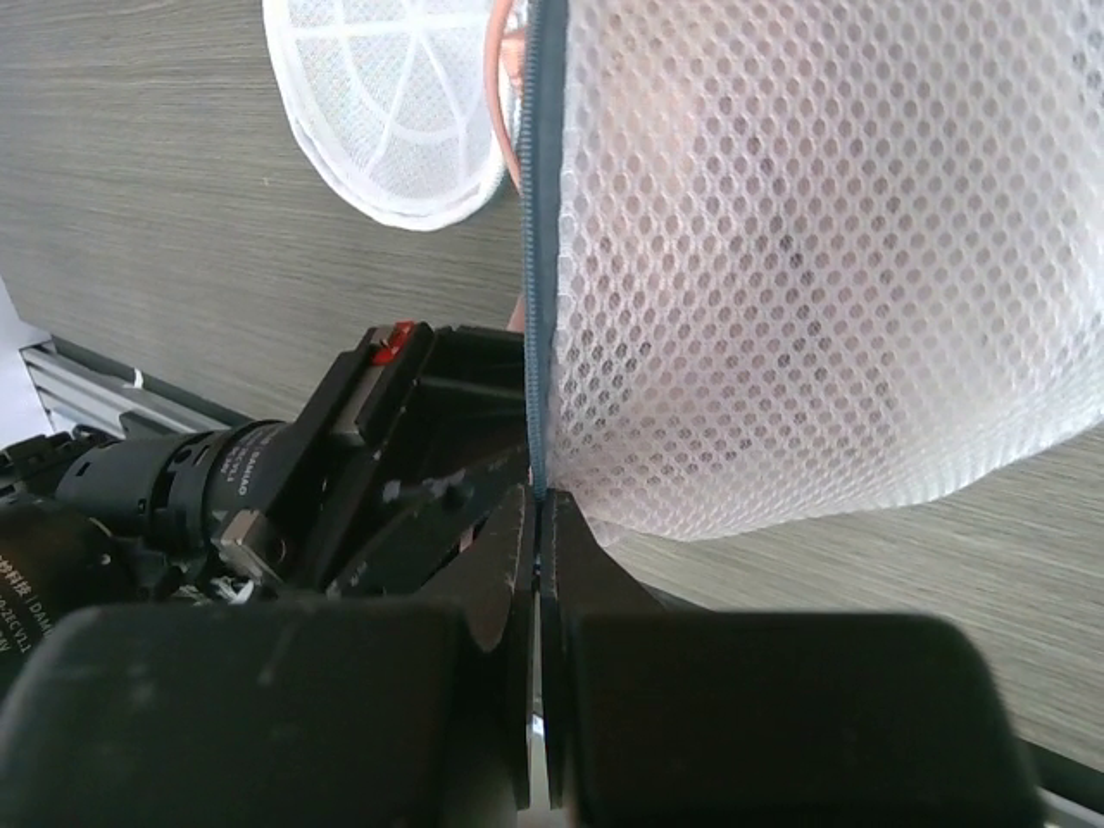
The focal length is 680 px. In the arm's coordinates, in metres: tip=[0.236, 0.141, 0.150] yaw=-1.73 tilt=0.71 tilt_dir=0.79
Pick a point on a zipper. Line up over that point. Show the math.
Zipper: pixel (545, 33)
Where the gripper would land: (758, 322)
Error right in the picture ≈ -0.004 m
Error up in the picture ≈ 0.089 m
Picture right, in the arm's axes = (cos(yaw), sin(yaw)) = (cos(-1.73), sin(-1.73)) = (-0.159, -0.987)
Picture up, in the arm's axes = (-sin(yaw), cos(yaw)) = (0.987, -0.159)
Move = error right · picture right + error up · picture up = -0.004 · (-0.159, -0.987) + 0.089 · (0.987, -0.159) = (0.088, -0.010) m
Goal = tip + move = (0.236, 0.141) + (0.088, -0.010) = (0.324, 0.131) m
Distance to move = √(0.088² + (-0.010)²) = 0.089 m
Lined up before moving (within 0.02 m)? 0.089 ≥ 0.02, so no
